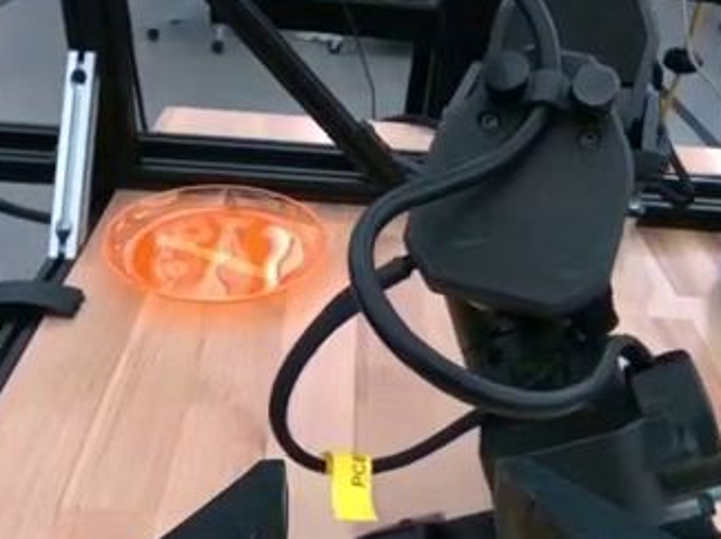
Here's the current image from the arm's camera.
**Question:** Is 20 centimeters more than the distance from the fingertips to the orange plate at pixel column 209, row 242? (Y/N)
**Answer:** N.

